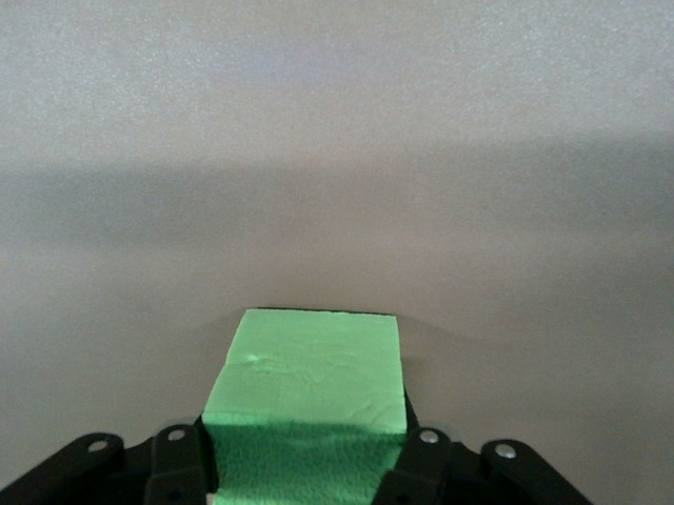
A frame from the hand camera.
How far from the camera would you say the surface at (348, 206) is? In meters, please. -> 0.152 meters or so.
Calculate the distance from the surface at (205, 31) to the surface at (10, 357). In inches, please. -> That's roughly 6.6 inches.
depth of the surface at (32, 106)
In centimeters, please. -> I'd say 14.9 centimeters.
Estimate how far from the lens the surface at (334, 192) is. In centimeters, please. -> Approximately 15.1 centimeters.
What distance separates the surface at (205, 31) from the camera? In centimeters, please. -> I'd say 13.7 centimeters.
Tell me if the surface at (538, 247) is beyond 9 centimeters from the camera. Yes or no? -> yes
